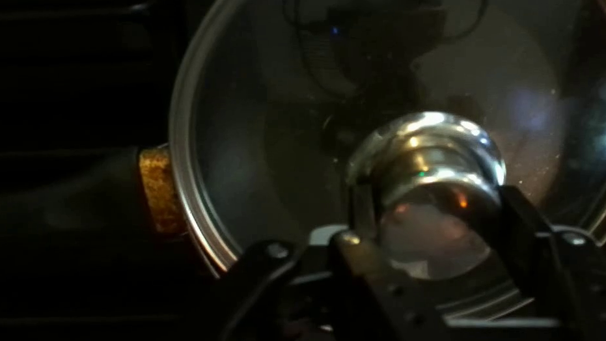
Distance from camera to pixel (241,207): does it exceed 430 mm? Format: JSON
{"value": false}

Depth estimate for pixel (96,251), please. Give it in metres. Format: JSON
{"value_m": 0.300}

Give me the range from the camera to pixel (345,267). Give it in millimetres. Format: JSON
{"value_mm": 110}

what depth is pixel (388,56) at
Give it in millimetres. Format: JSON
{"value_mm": 168}

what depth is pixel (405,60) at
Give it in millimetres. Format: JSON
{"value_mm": 168}

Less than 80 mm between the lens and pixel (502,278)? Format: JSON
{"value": false}

